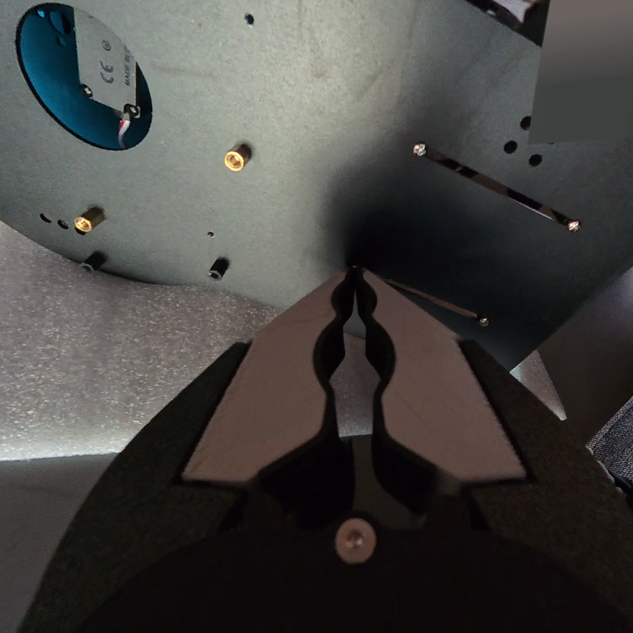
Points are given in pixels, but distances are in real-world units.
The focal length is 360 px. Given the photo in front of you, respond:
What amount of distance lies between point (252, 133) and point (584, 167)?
103mm

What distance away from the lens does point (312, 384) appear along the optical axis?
0.273 feet

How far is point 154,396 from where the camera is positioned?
15.4 cm

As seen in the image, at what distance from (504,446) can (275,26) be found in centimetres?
10.9

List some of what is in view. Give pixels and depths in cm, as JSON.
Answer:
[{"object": "dark plate", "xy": [256, 70], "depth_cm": 9.8}, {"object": "round cutout", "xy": [83, 75], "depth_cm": 11.0}, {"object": "foam sheet", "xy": [46, 341], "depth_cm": 15.7}]

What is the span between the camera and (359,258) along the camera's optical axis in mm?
141

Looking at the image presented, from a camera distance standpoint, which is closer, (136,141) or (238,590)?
(238,590)

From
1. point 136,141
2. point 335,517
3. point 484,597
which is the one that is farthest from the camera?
point 335,517

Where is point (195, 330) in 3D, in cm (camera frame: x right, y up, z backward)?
(-5.2, -0.6, -17.0)

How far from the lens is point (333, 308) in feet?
0.35

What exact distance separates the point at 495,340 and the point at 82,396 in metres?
0.17

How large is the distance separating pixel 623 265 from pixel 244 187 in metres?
0.14

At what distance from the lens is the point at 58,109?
0.12m

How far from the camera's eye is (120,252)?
156 mm

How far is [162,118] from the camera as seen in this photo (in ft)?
0.37

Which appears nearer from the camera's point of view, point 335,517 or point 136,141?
point 136,141

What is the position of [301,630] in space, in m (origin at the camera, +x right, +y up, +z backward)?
(-0.001, -0.037, -0.045)

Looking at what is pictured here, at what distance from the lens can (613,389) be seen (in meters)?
0.21
